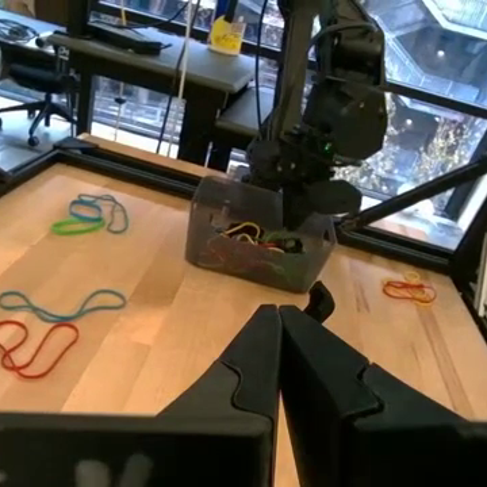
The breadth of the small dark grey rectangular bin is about 18.1 centimetres.
